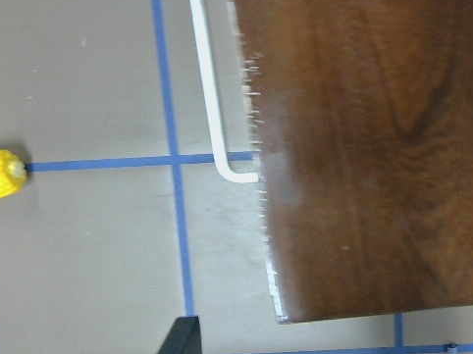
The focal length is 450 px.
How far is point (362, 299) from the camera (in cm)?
30.3
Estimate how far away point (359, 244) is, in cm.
29.8
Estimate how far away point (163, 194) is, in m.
0.513
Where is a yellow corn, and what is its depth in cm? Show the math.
Location: (5, 171)
Opposite edges: (5, 150), (5, 196)
Size in the image = 196 − 150 = 46 px
Real size ≈ 4.9 cm
Distance from the camera = focal length × real size ÷ size in the image = 450 × 4.9 ÷ 46 = 47.9 cm
